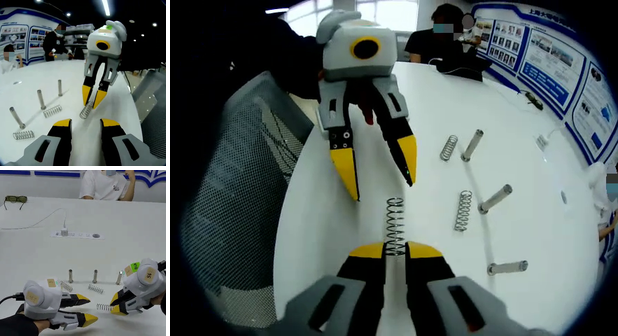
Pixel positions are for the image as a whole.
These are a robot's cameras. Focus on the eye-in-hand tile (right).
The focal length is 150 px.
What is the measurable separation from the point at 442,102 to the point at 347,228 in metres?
0.339

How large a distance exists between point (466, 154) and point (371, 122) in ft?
0.493

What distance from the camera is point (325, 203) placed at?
0.165 m

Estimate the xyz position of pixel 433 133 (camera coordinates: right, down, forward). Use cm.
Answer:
(6.4, -7.0, 24.8)

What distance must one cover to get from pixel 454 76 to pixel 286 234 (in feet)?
2.268

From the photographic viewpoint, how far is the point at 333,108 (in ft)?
0.409

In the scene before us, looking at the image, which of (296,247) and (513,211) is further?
(513,211)

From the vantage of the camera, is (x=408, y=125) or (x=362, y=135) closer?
(x=408, y=125)

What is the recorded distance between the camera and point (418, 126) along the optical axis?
0.255 metres

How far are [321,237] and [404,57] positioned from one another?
1.261 meters

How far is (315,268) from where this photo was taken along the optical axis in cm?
11.9

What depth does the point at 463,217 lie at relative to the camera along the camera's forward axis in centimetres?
16.5

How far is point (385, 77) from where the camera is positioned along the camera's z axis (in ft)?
0.473

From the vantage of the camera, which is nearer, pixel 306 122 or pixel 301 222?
pixel 301 222

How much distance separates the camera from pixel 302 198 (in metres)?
0.166

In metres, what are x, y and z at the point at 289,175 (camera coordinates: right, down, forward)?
(-0.182, 0.005, 0.205)

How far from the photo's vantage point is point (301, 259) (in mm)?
123

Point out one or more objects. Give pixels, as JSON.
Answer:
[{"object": "mesh chair", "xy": [247, 174]}]
